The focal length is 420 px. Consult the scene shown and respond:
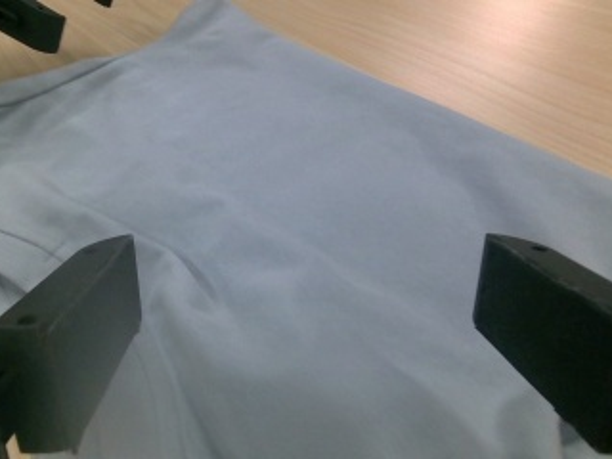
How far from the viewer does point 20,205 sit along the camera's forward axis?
20.3 cm

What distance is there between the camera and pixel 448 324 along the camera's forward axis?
164 millimetres

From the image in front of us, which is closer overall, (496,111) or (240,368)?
(240,368)

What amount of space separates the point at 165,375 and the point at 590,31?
374 millimetres

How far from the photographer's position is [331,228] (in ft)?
0.644

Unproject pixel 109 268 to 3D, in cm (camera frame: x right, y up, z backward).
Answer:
(-3.9, -0.8, -8.0)

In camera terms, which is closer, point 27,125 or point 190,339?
point 190,339

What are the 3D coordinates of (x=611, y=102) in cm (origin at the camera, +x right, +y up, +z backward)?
(18.2, 7.6, -26.5)

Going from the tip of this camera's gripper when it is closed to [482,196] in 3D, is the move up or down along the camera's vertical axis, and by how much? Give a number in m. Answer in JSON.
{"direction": "up", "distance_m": 0.022}

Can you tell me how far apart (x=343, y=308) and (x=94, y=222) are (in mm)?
126

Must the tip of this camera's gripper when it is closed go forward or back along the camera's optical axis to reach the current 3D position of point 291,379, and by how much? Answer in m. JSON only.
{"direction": "forward", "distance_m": 0.037}

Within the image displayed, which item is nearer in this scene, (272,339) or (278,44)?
(272,339)

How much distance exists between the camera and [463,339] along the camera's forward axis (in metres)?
0.160

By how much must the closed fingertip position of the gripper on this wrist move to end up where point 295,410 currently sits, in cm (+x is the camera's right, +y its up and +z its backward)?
(-0.2, -5.5, -2.9)

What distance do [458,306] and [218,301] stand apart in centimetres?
9.5

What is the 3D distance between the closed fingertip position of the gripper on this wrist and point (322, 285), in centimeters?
6.5

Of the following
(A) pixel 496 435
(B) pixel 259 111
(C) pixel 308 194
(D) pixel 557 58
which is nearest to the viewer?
(A) pixel 496 435

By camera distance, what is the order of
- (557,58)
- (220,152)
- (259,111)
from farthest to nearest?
(557,58), (259,111), (220,152)

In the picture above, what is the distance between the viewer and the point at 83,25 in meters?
0.353

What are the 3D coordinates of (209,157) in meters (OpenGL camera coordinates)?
(-0.054, 0.040, -0.228)

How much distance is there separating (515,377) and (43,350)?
0.149 m

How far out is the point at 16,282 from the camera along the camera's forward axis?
0.169m

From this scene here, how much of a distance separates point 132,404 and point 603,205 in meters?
0.210

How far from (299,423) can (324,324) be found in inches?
1.51

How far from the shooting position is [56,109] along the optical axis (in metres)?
0.254

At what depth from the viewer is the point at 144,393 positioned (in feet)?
0.471

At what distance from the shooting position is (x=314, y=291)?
17.3 centimetres
